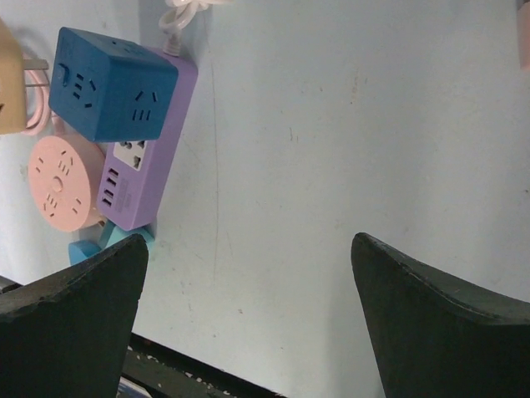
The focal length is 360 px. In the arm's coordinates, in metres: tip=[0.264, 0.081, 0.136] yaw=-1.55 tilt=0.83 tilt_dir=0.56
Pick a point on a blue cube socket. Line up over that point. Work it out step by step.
Blue cube socket: pixel (114, 80)
Going straight down, the gripper lands at: (338, 190)
Error right in the image: about -0.119 m
Error up in the image: about 0.077 m
Image right, in the arm's axes = (cos(yaw), sin(yaw)) = (cos(-1.55), sin(-1.55)) = (0.021, -1.000)
Image up, in the arm's axes = (-sin(yaw), cos(yaw)) = (1.000, 0.021)
Move = error right * image right + error up * image up = -0.119 * (0.021, -1.000) + 0.077 * (1.000, 0.021) = (0.075, 0.121) m
Target = tip + move = (0.264, 0.081) + (0.075, 0.121) = (0.339, 0.202) m
Length of the move = sqrt(0.075^2 + 0.121^2) = 0.142 m
Lined up before moving (within 0.02 m)? 0.142 >= 0.02, so no
